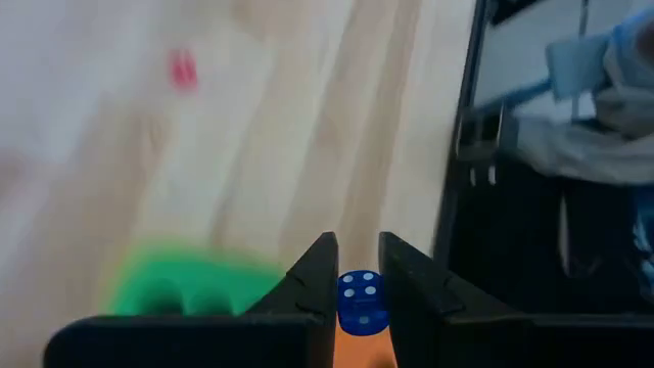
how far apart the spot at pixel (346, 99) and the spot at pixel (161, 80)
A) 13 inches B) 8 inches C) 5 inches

C) 5 inches

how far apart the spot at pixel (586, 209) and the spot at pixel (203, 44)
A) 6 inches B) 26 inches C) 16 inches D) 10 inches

B) 26 inches

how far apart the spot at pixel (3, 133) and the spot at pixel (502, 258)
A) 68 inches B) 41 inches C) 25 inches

C) 25 inches

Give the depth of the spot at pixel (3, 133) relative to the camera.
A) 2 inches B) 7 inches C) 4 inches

B) 7 inches

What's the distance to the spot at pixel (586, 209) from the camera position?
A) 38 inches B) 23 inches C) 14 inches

B) 23 inches

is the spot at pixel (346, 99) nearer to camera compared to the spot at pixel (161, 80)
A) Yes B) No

B) No

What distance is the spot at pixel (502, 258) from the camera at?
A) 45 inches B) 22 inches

B) 22 inches

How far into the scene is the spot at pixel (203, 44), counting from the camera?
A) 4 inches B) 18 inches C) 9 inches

C) 9 inches

